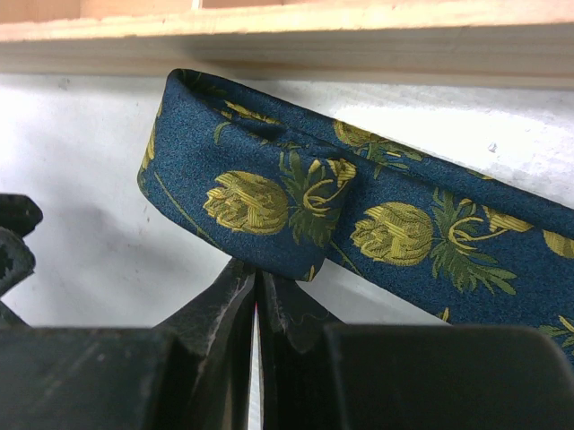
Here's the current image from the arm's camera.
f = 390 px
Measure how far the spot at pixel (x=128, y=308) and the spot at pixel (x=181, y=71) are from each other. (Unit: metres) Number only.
0.117

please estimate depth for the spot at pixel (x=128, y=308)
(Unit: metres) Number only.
0.184

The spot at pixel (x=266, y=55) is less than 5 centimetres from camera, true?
no

